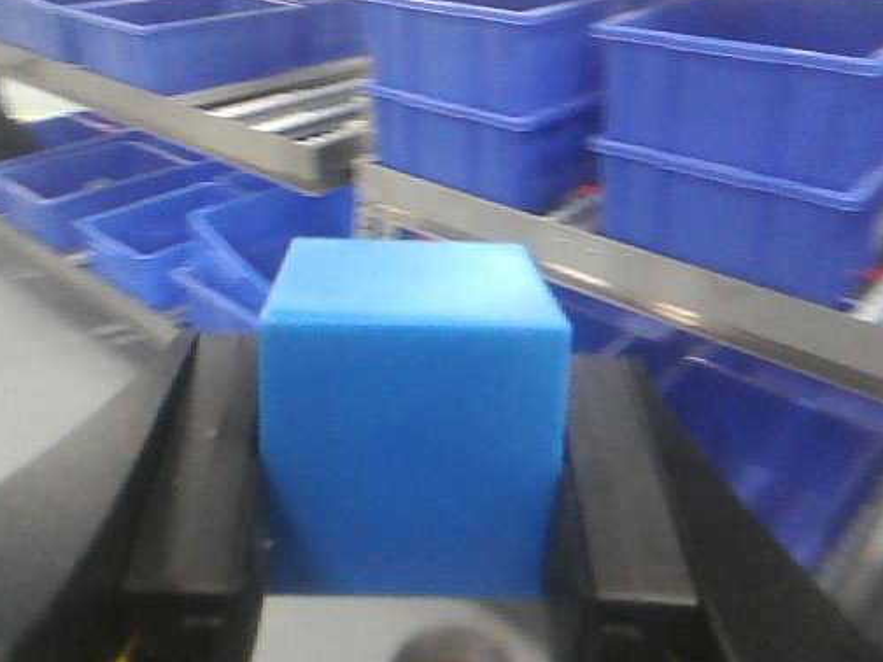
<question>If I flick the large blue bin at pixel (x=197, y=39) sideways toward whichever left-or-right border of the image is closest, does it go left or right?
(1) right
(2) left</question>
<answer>2</answer>
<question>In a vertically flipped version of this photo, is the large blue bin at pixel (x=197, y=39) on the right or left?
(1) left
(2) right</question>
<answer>1</answer>
